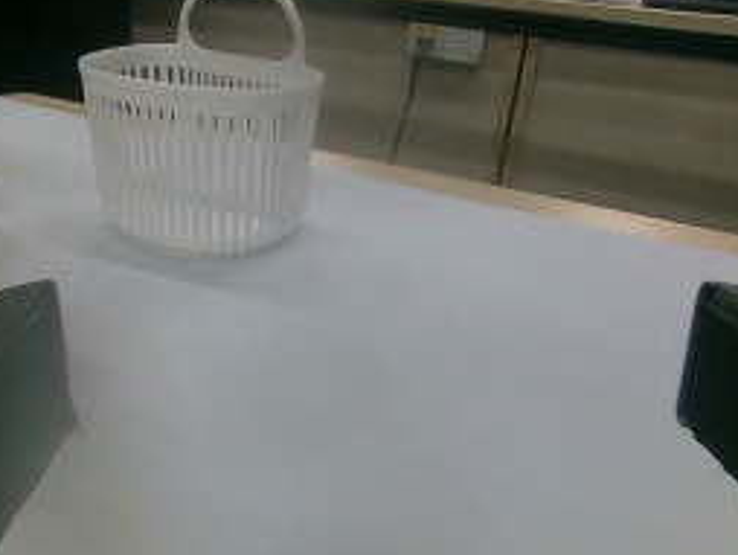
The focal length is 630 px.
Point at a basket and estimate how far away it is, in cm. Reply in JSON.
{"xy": [201, 114], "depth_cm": 31.0}
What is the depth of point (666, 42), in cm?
126.5
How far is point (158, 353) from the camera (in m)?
0.272
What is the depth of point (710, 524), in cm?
20.7
